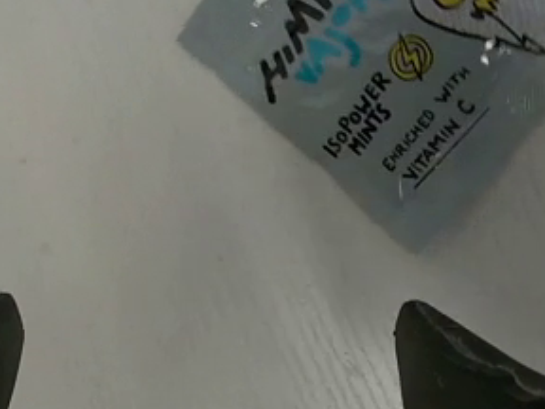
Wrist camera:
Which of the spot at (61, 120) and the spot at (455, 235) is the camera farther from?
It's the spot at (61, 120).

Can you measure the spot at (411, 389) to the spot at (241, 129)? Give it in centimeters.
Straight line: 12.5 cm.

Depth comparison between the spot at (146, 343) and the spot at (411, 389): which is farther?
The spot at (146, 343), I'd say.

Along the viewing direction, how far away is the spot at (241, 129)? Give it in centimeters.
That's 24.6 cm.

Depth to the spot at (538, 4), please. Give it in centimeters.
It's about 21.4 cm away.

